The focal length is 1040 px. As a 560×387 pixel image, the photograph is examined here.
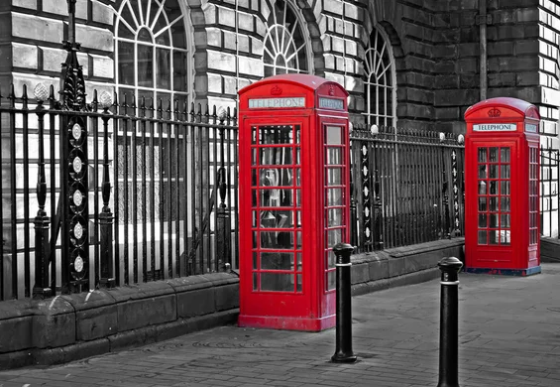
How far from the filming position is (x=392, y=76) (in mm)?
21516

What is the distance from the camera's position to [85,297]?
787 cm

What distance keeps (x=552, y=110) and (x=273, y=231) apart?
53.2 feet

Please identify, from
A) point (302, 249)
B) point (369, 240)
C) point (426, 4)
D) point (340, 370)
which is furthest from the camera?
point (426, 4)

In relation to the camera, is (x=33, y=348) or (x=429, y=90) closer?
(x=33, y=348)

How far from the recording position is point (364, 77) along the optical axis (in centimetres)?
2051

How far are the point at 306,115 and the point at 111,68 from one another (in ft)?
14.8

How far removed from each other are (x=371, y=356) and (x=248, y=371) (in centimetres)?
106

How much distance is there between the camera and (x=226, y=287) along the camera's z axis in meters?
9.40

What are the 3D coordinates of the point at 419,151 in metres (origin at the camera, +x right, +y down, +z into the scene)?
(1.87, -0.56, 13.91)

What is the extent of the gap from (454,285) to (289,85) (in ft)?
9.46

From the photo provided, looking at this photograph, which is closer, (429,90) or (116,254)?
(116,254)

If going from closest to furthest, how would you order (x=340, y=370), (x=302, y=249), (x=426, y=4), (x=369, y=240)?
(x=340, y=370) < (x=302, y=249) < (x=369, y=240) < (x=426, y=4)

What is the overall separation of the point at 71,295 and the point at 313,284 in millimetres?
2105

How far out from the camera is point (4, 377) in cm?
704

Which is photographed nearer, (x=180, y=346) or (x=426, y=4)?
(x=180, y=346)

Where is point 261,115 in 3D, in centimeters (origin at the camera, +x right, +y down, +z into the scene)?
(-16, -67, 895)

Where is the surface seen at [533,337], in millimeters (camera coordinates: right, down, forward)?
(2124, 1207, 8708)

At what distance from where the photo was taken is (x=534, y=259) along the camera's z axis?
14.1 metres

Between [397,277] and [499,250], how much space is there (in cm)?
200

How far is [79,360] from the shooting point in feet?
25.0

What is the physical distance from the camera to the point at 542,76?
22.4 meters

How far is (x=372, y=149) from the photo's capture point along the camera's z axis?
1248 centimetres
